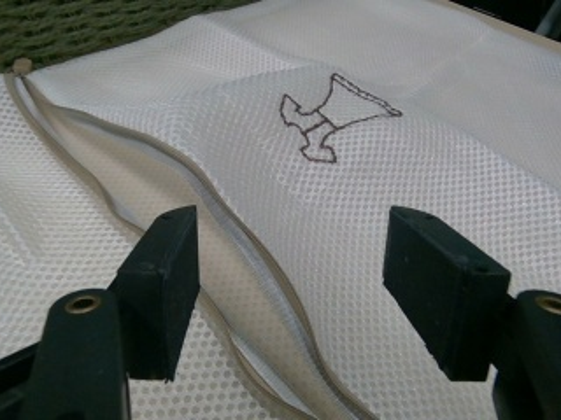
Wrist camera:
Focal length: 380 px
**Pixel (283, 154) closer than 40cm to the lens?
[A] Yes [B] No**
[A]

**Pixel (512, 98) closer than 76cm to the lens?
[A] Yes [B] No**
[A]

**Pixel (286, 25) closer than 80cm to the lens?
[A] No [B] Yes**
[B]

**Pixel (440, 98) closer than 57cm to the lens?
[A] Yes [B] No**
[A]

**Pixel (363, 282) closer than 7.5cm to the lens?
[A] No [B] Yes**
[A]

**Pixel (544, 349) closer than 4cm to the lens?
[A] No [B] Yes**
[A]

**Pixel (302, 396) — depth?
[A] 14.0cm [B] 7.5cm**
[A]

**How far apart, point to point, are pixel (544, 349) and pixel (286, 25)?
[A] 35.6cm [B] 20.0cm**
[A]

